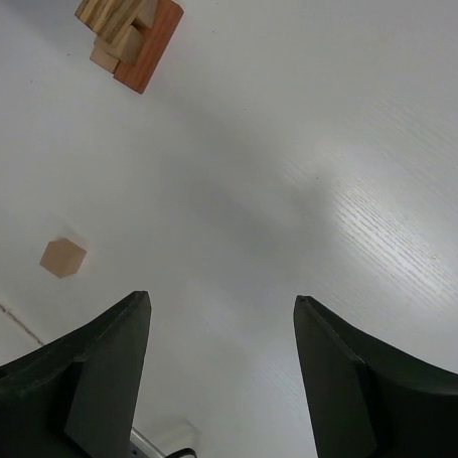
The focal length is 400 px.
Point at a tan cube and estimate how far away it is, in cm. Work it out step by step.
Pixel: (62, 257)
Endpoints: (45, 249), (79, 266)
Apparent span = √((79 - 45)² + (266 - 249)²) = 38 px
True span ≈ 3.9 cm
Depth = focal length × true span / apparent span = 400 × 3.9 / 38 = 41.1 cm
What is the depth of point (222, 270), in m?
0.407
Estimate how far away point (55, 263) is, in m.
0.416
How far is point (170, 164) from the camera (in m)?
0.404
